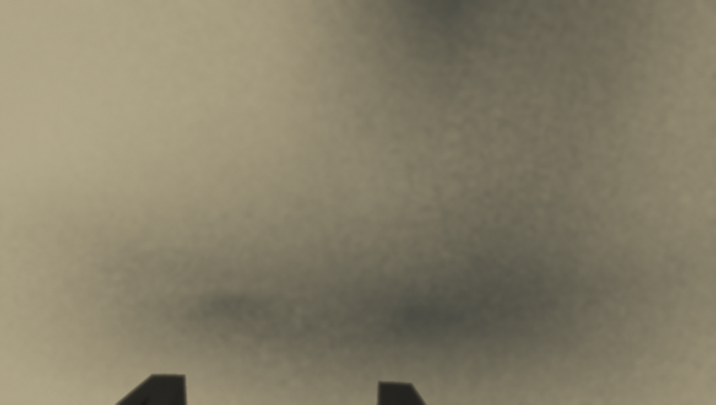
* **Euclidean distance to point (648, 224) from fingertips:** 2.7 inches
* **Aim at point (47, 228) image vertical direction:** up
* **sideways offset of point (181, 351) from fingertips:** 1.0 inches left
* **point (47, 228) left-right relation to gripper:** left
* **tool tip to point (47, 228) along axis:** 1.4 inches
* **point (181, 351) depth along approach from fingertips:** 1.5 inches
